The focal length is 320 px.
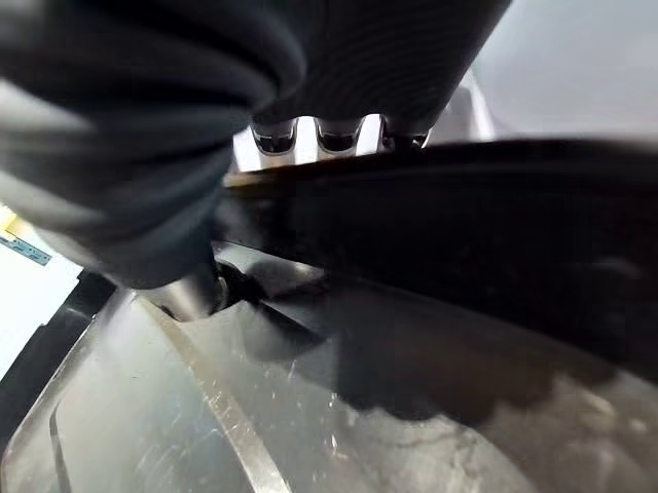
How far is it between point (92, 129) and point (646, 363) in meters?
0.107

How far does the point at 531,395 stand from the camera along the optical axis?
65 millimetres

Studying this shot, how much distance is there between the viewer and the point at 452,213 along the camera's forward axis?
7.3 cm

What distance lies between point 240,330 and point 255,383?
2.1 centimetres

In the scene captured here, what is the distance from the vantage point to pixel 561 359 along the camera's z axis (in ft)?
0.224

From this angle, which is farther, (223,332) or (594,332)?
(223,332)

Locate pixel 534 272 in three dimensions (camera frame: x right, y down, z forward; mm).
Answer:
(47, 2, 70)

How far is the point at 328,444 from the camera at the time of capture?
81 mm

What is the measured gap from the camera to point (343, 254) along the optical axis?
9.6cm

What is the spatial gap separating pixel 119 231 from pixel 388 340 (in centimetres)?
6.8

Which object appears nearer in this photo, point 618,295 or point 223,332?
point 618,295

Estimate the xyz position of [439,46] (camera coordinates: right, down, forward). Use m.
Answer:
(0.025, -0.043, 0.064)

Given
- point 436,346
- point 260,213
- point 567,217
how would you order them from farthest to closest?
point 260,213
point 436,346
point 567,217

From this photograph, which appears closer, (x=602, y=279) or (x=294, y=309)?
(x=602, y=279)

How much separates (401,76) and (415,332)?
6.2 centimetres

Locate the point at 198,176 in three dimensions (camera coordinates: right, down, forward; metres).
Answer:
(-0.022, -0.017, 0.062)

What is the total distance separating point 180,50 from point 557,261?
0.251ft

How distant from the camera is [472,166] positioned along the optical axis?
0.214 ft

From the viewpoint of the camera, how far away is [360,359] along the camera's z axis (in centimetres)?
8.7

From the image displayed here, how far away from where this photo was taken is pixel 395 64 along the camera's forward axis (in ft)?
0.223

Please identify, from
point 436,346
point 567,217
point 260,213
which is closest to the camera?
point 567,217

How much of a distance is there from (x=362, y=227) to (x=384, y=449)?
55 millimetres

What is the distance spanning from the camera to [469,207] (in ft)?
0.230
